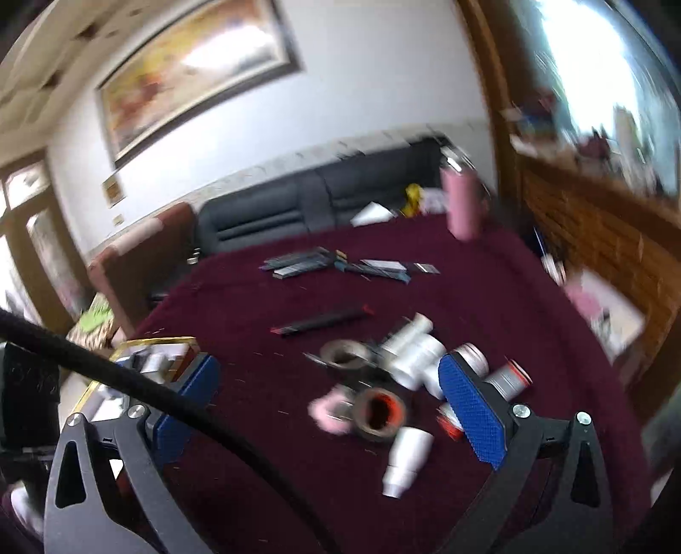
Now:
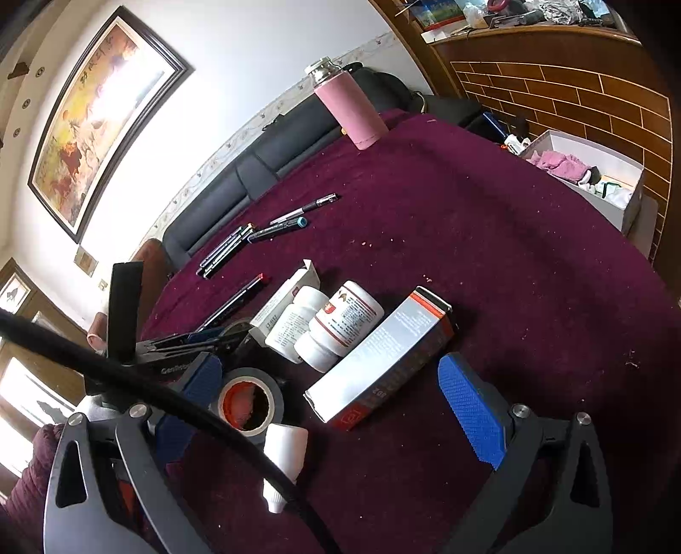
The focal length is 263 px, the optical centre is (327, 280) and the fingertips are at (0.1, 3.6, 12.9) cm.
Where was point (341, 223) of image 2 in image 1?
[442, 295]
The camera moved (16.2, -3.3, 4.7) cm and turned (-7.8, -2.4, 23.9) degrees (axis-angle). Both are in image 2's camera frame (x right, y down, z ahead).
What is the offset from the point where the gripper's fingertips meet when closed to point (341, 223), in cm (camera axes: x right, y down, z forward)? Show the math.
Match in image 1: (442, 295)
Lens distortion: too large to triangulate
Depth by eye ≈ 31.3 cm
Right of the camera = (x - centre x) · depth / focal length = (341 - 327) · 31.3 / 263 = 1.7 cm
Down from the camera = (y - centre y) · depth / focal length = (223 - 280) · 31.3 / 263 = -6.8 cm
From the fingertips = (right, down, depth) - fingertips = (1.7, -6.8, 31.3) - (0.1, 3.6, 12.9) = (1.6, -10.4, 18.4) cm
Between the fingers? no
